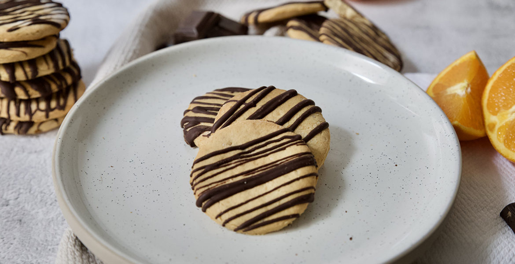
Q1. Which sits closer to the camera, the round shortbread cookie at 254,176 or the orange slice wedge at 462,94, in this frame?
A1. The round shortbread cookie

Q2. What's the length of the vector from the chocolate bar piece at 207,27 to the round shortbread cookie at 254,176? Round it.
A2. Roughly 21 cm

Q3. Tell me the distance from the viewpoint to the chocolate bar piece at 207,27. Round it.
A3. Roughly 46 cm

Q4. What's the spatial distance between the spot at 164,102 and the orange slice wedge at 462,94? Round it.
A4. Roughly 18 cm

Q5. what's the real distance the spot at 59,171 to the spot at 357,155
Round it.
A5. Roughly 16 cm

